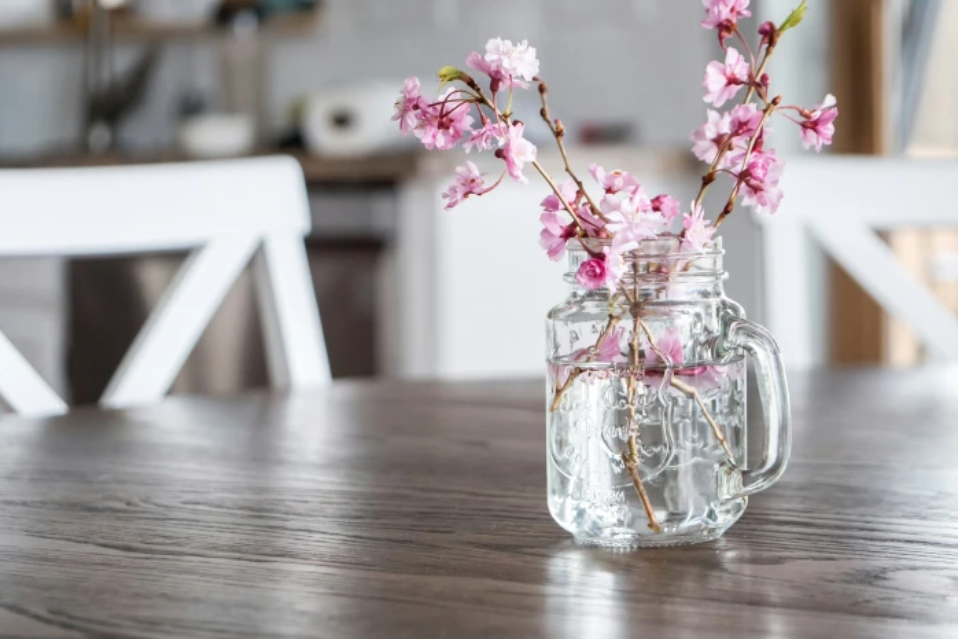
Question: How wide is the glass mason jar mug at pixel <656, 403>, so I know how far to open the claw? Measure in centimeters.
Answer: about 10.6 cm

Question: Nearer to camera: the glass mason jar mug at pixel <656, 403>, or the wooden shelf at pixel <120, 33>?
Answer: the glass mason jar mug

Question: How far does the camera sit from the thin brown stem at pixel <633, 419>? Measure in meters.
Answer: about 0.881 m

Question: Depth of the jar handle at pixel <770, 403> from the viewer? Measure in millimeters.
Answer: about 893 mm

